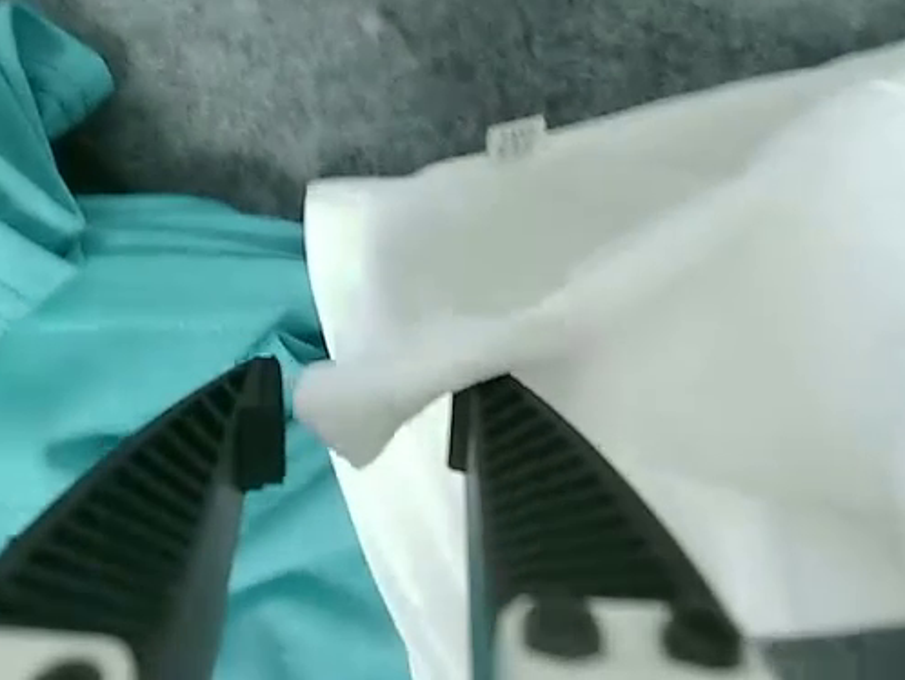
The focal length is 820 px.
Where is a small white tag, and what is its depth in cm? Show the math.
Pixel: (515, 139)
Edges: (488, 146), (546, 133)
Apparent size = √((546 - 488)² + (146 - 133)²) = 59 px
Actual size ≈ 1.5 cm
Distance = focal length × actual size / apparent size = 820 × 1.5 / 59 = 20.8 cm
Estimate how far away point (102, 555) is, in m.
0.09
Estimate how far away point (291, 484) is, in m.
0.20
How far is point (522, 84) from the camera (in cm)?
21.8
